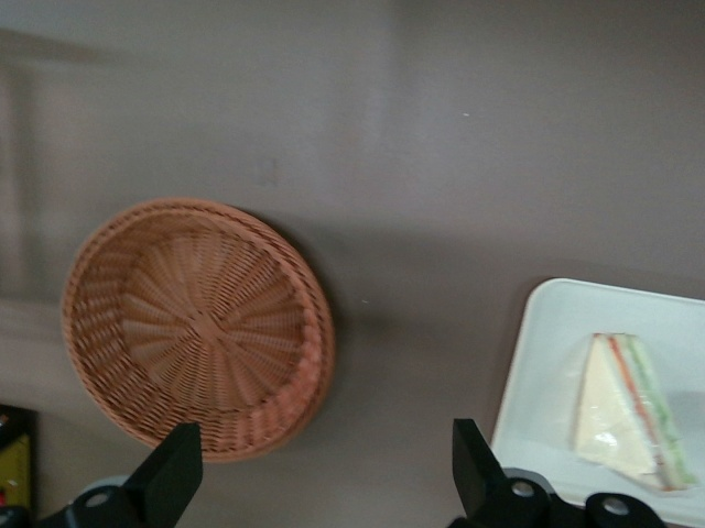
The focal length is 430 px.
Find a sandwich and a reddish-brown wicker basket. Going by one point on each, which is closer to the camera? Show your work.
Sandwich: pixel (632, 409), depth ≈ 40.6 cm
Reddish-brown wicker basket: pixel (194, 326), depth ≈ 48.3 cm
Depths: 40.6 < 48.3
Closer to the camera: sandwich
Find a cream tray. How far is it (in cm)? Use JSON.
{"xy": [550, 363], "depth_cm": 47.1}
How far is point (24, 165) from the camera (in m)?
0.476
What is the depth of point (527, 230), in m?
0.446
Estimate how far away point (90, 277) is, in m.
0.446
